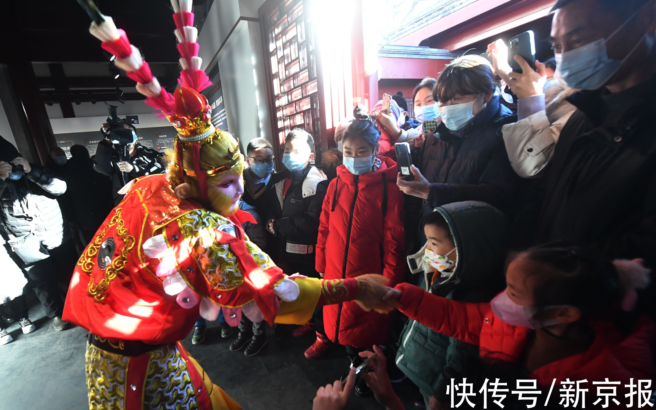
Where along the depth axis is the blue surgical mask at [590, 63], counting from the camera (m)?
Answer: 0.65 m
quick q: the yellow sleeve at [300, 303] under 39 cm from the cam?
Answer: no
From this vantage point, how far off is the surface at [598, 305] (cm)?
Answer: 60 cm
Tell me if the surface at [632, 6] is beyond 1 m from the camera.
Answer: no
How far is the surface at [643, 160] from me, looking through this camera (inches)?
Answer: 24 in
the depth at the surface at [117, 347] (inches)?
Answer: 29 in
